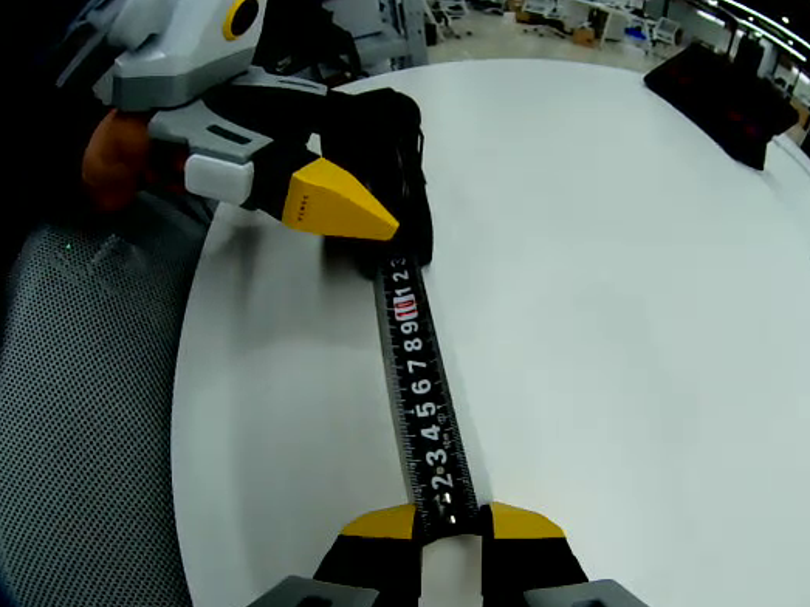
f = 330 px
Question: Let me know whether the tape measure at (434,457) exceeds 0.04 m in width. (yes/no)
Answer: no

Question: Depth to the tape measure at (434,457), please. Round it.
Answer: About 0.11 m.

